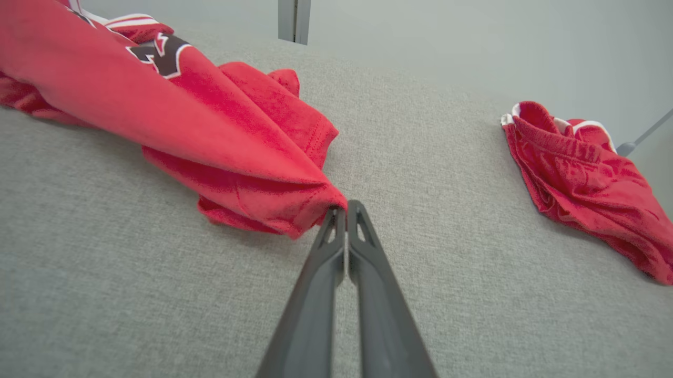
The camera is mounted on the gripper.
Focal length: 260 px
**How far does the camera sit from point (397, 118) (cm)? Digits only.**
26.5

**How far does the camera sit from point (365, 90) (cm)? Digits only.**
29.4

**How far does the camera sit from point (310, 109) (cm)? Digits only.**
18.2

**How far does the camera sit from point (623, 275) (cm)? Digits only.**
19.3

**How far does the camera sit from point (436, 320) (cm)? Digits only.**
14.7

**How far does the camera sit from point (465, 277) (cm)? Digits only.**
16.5

